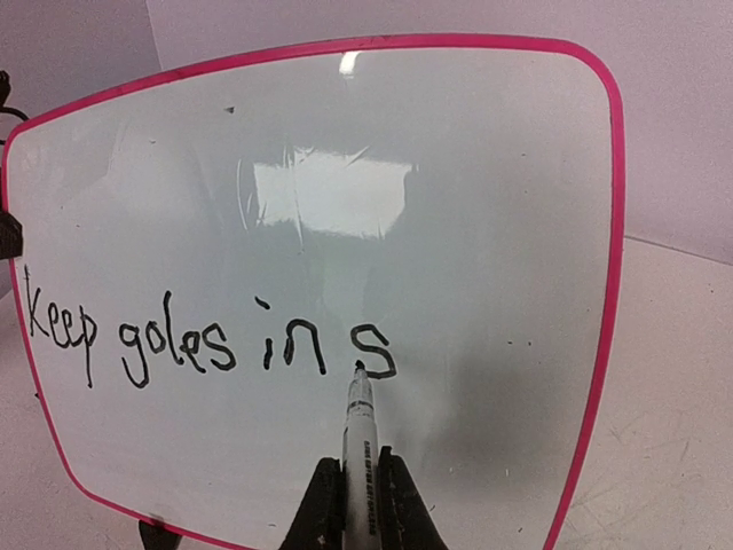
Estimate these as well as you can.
- the surface at 234,383 camera depth (centimeters): 18.0
- the marker at 357,440 depth from viewpoint (centimeters): 10.1
- the whiteboard at 458,172 camera range (centimeters): 14.2
